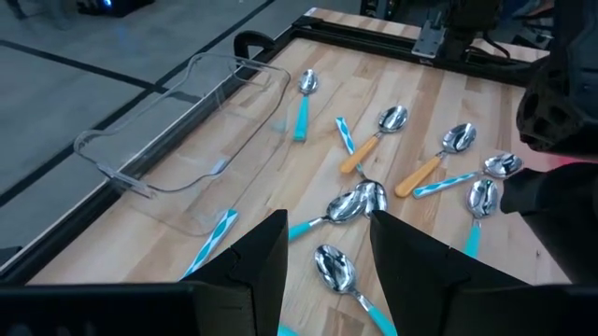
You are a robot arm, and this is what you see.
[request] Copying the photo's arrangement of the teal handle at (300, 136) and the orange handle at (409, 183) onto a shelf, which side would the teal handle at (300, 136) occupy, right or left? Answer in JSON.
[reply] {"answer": "left"}
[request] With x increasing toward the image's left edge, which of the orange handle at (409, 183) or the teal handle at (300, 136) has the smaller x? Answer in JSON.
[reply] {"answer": "the orange handle"}
